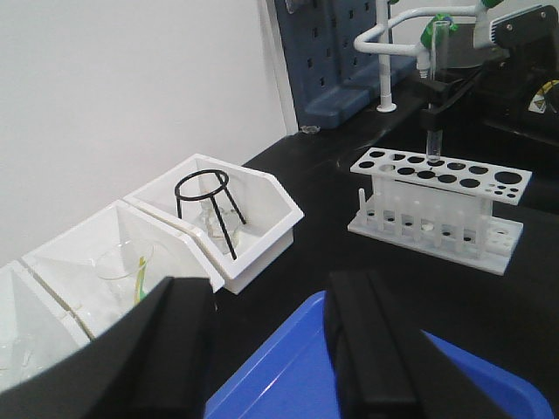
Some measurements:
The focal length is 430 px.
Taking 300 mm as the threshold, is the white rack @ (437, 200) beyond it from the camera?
Yes.
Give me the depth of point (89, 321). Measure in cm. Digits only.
47.0
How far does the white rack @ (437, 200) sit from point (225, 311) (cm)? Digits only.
32.2
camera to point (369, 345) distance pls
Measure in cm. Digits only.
9.5
